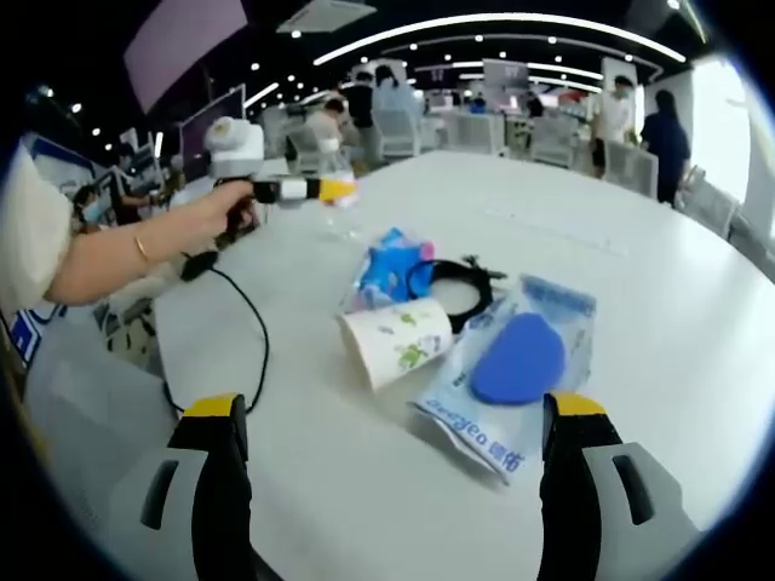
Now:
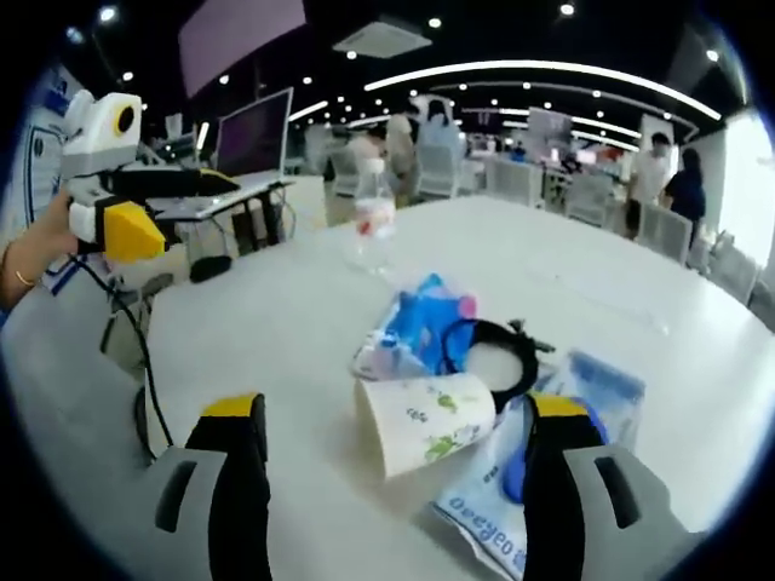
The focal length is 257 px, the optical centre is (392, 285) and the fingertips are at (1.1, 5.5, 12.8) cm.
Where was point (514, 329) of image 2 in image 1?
[469, 264]
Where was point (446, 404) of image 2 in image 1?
[407, 320]
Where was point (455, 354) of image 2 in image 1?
[418, 289]
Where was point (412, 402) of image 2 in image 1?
[381, 321]
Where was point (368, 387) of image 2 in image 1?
[349, 321]
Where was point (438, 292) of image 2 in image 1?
[400, 242]
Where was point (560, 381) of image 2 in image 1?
[512, 302]
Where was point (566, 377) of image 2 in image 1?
[518, 298]
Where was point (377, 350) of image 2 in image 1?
[355, 296]
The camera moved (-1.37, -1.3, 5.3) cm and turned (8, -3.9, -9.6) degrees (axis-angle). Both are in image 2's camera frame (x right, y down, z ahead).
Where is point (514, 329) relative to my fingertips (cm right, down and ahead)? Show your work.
Match in image 1: (469, 264)
Lens distortion: too large to triangulate
Estimated depth ≈ 25.9 cm
Right of the camera ≈ 13.4 cm
Down from the camera ≈ 4.9 cm
From the fingertips = (right, down, depth) - fingertips = (13.4, 4.9, 25.9) - (1.1, 5.5, 12.8) = (12.3, -0.6, 13.1) cm
Would the fingertips close on that exact spot? no
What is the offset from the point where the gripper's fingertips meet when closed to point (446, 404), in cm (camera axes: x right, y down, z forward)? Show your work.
Match in image 1: (407, 320)
Lens distortion: too large to triangulate
Estimated depth ≈ 13.6 cm
Right of the camera ≈ 3.1 cm
Down from the camera ≈ 6.9 cm
From the fingertips = (right, down, depth) - fingertips = (3.1, 6.9, 13.6) - (1.1, 5.5, 12.8) = (2.0, 1.4, 0.8) cm
Would the fingertips close on that exact spot? maybe
